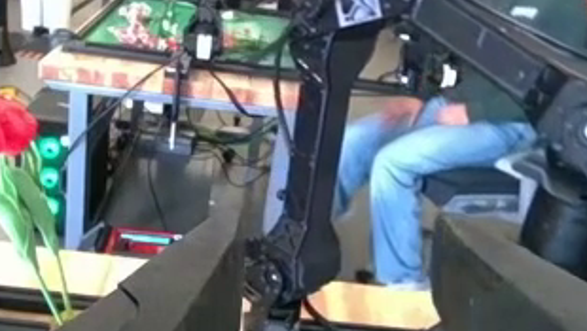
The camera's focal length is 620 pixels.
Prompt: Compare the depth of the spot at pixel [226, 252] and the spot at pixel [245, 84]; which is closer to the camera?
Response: The spot at pixel [226, 252]

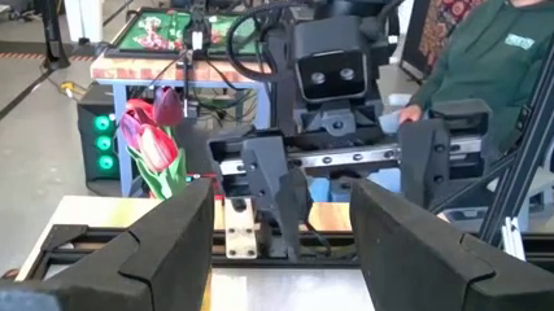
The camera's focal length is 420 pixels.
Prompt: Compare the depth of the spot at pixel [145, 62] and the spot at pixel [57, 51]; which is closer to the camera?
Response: The spot at pixel [145, 62]

